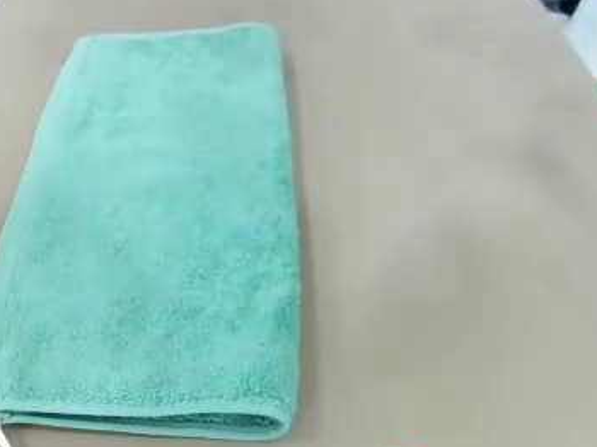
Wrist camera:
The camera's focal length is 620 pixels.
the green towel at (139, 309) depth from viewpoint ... 34 centimeters
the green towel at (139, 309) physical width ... 18 centimeters
